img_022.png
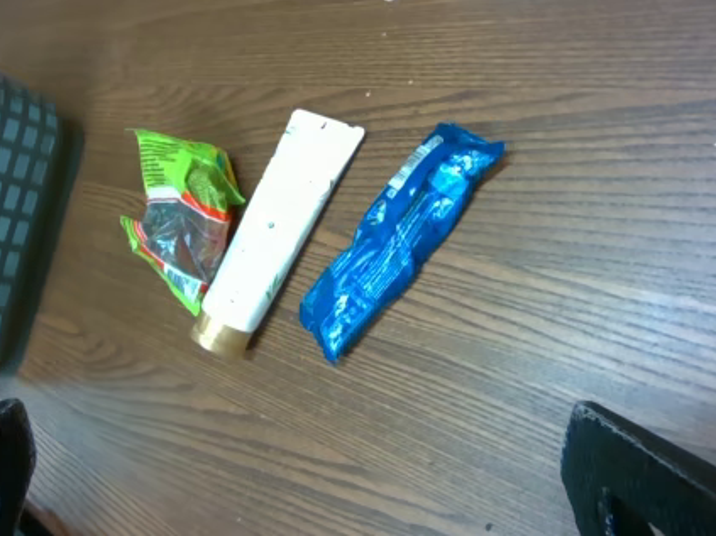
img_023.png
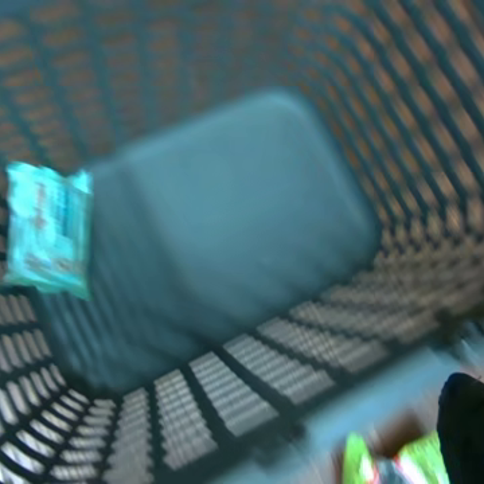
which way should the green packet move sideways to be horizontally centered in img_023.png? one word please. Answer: Right.
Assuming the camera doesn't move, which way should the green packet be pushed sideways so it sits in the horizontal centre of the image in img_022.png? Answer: Right.
